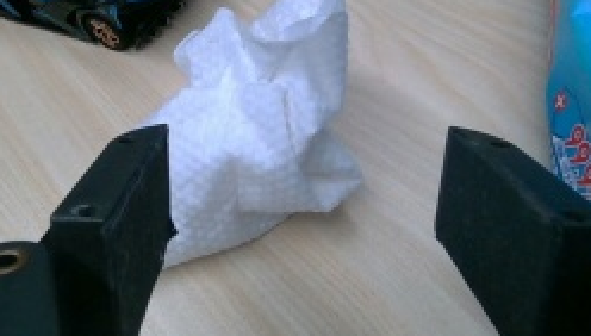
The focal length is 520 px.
Query: Is the wipe at (x=263, y=125) more in the foreground than point (x=482, y=249)? Write 1 for yes and 0 for no.
Result: 0
Query: Is point (x=239, y=249) more in the foreground than point (x=349, y=58)? Write 1 for yes and 0 for no.
Result: 1
Query: Is point (x=144, y=287) more in the foreground than point (x=70, y=96)? Write 1 for yes and 0 for no.
Result: 1
Query: Is point (x=287, y=325) more in the foreground than point (x=465, y=67)? Write 1 for yes and 0 for no.
Result: 1
